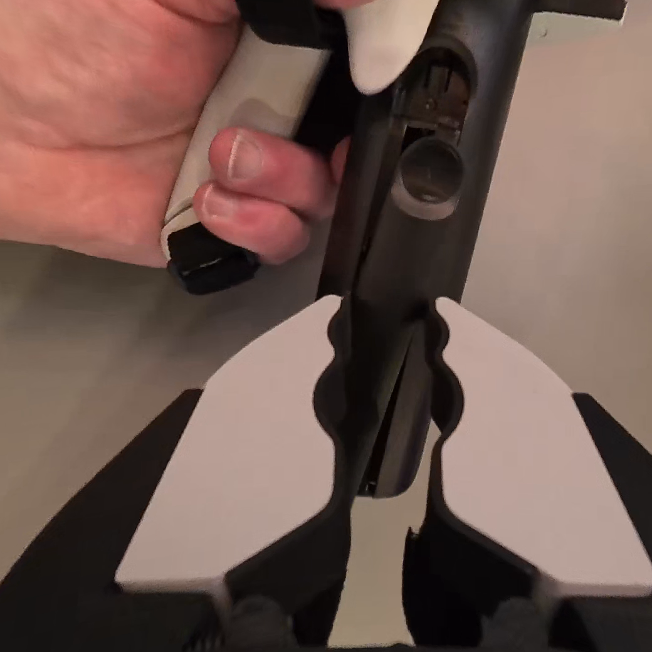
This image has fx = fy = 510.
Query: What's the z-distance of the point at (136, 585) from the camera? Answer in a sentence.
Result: From the lens, the point at (136, 585) is about 65 millimeters away.
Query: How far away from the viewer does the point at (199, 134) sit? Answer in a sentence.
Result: Relative to the camera, the point at (199, 134) sits at a depth of 164 millimeters.
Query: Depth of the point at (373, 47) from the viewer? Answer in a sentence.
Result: The point at (373, 47) appears at a camera distance of 130 millimeters.
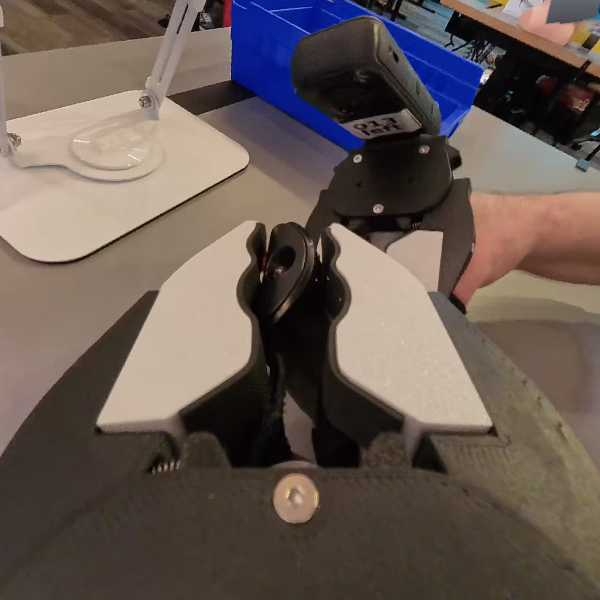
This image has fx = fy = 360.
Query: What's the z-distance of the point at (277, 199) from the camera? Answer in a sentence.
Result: From the lens, the point at (277, 199) is about 342 millimeters away.
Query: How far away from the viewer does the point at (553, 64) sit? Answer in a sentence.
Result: Relative to the camera, the point at (553, 64) sits at a depth of 1334 millimeters.
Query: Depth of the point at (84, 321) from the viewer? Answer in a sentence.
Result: The point at (84, 321) appears at a camera distance of 227 millimeters.
